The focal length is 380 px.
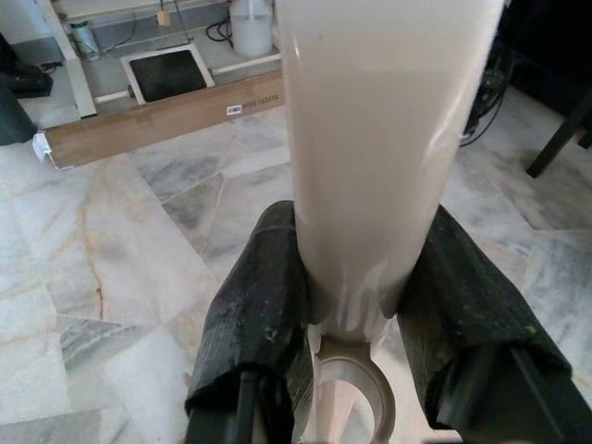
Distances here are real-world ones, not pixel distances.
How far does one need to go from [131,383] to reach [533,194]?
108.2 cm

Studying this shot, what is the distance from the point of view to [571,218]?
98.2 centimetres

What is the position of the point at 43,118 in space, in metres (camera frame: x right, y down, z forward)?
(-0.781, -0.303, 1.151)

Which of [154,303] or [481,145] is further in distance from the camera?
[481,145]

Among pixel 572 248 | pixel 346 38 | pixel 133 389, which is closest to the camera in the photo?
pixel 346 38

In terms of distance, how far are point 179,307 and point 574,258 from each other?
3.059 feet

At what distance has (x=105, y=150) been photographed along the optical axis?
1.043 metres

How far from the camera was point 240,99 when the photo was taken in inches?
45.26

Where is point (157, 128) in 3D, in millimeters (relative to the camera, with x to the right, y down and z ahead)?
(-403, -257, 1077)

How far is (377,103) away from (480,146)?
121.2cm

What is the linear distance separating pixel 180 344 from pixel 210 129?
25.70 inches

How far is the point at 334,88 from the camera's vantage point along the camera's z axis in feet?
0.247

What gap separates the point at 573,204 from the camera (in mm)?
1012

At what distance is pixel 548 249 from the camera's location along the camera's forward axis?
92.2 cm

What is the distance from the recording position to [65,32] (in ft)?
3.764

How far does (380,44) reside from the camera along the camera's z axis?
0.069 meters

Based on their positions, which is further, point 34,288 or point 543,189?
point 543,189

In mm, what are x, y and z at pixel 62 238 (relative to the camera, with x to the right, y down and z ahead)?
(-564, 49, 896)

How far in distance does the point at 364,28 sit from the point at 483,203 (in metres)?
1.054

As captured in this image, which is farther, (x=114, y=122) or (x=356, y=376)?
(x=114, y=122)

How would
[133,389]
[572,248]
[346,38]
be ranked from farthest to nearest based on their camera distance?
[572,248]
[133,389]
[346,38]

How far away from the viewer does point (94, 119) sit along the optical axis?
1013mm

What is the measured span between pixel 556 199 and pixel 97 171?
1.254m
